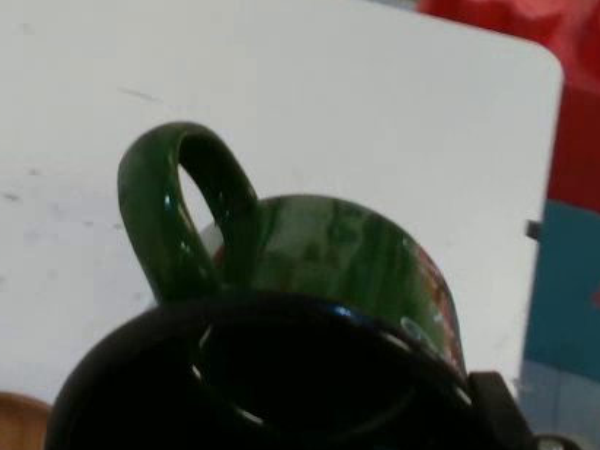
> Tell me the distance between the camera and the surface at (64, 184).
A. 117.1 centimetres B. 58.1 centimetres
B. 58.1 centimetres
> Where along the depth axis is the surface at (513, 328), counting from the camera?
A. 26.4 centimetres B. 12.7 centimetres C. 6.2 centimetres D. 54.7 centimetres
D. 54.7 centimetres
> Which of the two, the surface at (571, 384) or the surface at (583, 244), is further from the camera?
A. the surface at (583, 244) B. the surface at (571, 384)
B. the surface at (571, 384)
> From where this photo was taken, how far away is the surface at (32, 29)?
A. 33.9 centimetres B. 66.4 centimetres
B. 66.4 centimetres
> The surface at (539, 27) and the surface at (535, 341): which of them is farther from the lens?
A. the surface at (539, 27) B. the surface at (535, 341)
B. the surface at (535, 341)
